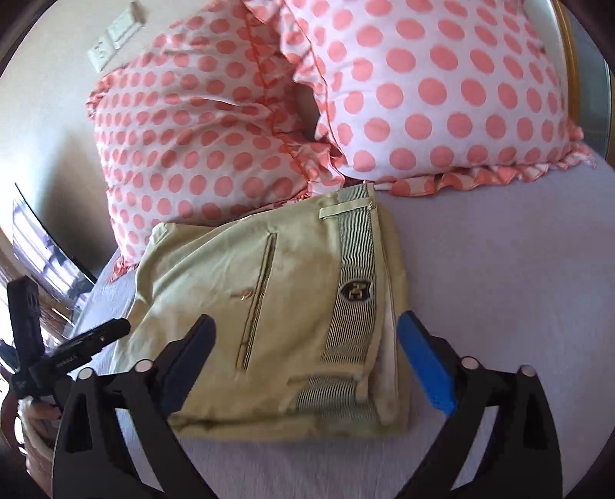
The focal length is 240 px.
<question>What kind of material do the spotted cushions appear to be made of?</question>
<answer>Fabric</answer>
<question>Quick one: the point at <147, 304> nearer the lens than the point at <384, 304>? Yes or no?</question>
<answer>No</answer>
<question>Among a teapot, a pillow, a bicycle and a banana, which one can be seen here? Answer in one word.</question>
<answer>Pillow</answer>
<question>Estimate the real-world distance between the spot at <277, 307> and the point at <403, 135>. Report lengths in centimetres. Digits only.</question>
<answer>19.5</answer>
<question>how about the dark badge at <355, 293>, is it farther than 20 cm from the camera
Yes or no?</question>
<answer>No</answer>
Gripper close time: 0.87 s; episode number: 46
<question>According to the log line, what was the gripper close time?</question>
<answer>0.87 s</answer>
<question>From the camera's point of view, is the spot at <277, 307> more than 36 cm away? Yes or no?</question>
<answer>No</answer>
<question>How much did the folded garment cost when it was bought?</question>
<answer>The photo can't tell us what the garment cost.</answer>
